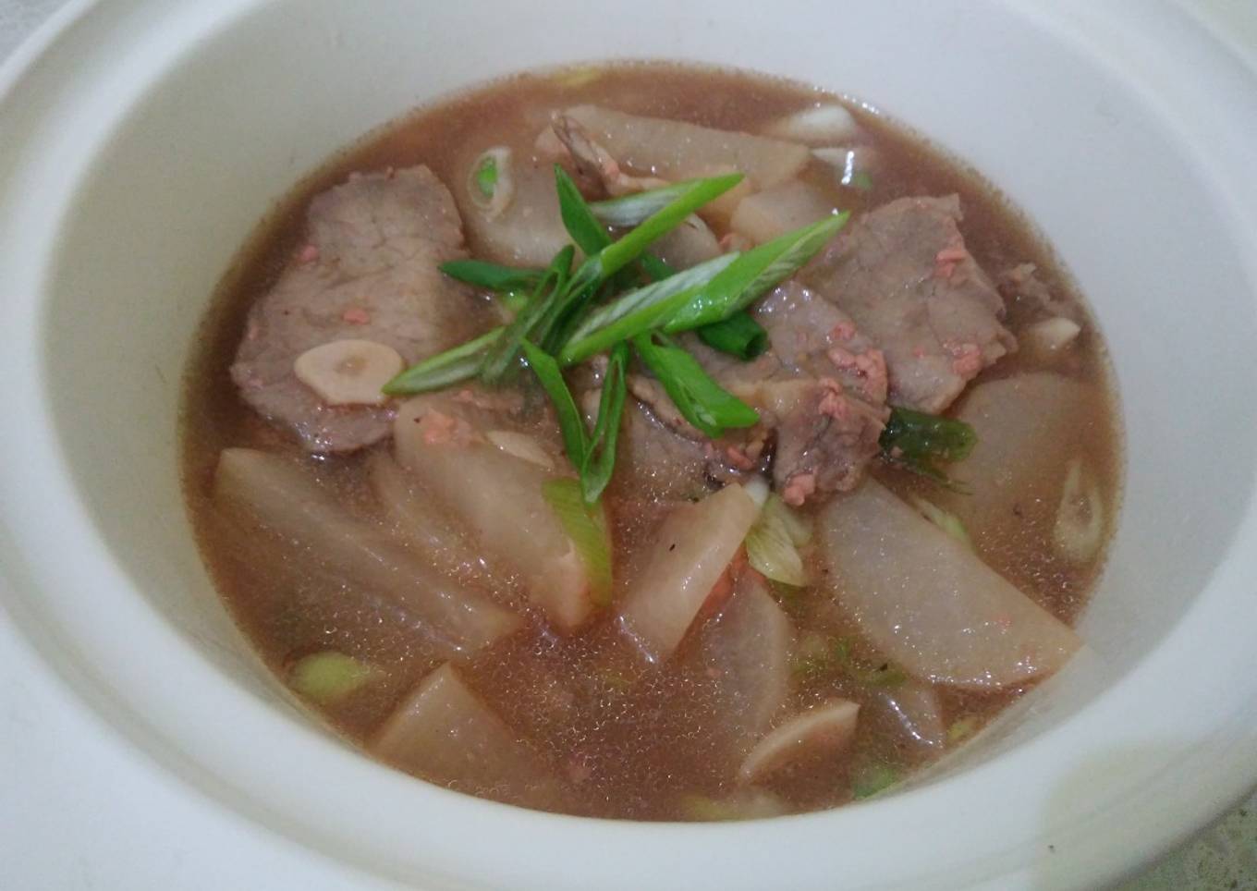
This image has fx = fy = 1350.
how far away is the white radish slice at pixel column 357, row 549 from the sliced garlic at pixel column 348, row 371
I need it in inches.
1.4 inches
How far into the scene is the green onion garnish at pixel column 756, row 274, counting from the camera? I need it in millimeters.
237 millimeters
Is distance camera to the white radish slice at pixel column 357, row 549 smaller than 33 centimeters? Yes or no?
Yes
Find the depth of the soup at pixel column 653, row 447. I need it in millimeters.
240 millimeters
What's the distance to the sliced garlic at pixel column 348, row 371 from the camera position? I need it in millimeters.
241 millimeters
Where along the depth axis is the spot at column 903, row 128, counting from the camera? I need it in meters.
0.292 meters
